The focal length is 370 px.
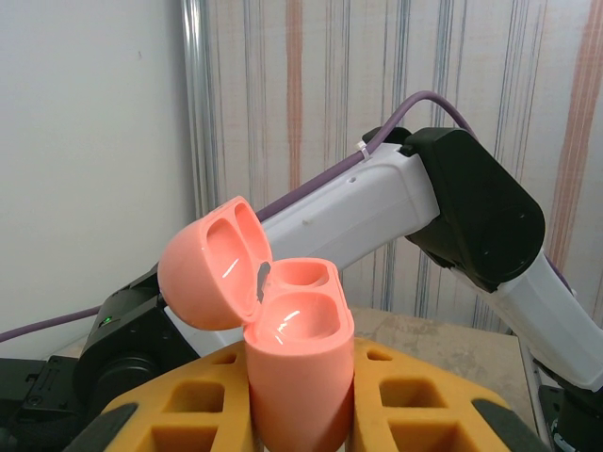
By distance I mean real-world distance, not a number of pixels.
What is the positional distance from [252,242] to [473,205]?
7.51 inches

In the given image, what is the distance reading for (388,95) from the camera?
0.731 meters

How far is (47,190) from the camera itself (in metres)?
0.664

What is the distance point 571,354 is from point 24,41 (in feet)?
2.837

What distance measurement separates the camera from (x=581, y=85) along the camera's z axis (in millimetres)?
603

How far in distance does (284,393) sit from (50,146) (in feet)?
2.490

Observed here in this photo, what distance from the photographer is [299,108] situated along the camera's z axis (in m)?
0.815

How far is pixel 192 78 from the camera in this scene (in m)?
0.884

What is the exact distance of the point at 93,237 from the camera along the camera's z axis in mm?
761

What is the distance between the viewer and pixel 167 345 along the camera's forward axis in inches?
8.26

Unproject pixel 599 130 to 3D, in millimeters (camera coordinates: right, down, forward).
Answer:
(501, -159, 607)

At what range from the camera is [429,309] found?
79.4 centimetres

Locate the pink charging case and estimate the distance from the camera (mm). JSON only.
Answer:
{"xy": [300, 367], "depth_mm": 63}

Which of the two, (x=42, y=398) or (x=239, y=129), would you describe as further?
(x=239, y=129)

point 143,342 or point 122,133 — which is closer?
point 143,342

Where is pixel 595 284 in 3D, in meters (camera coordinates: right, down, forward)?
(0.536, 0.106, 0.658)

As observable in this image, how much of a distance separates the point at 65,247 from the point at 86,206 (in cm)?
8.8

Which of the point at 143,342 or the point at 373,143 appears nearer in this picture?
the point at 143,342
